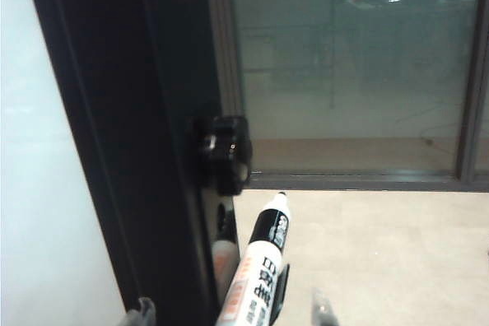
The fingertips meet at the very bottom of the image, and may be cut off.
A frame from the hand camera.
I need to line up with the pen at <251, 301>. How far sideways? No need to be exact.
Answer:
4mm right
